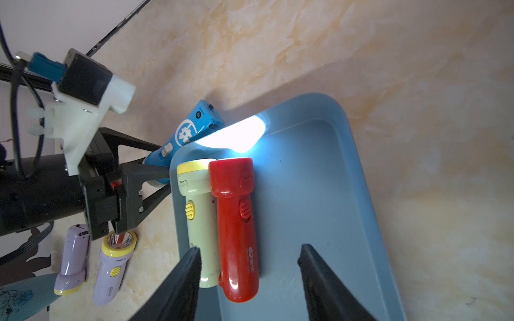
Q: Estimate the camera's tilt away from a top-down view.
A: 28 deg
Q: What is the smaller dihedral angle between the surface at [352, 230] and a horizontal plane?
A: 2 deg
